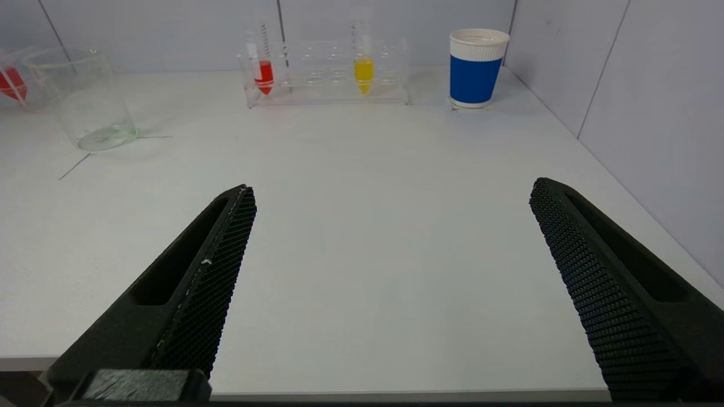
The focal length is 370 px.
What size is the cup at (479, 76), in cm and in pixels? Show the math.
Physical span ≈ 10.9 cm
Edge pixels: (479, 29), (479, 107)
Apparent span = 107 - 29 = 78 px
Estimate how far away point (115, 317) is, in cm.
7.4
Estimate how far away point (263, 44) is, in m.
0.50
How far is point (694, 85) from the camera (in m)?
0.29
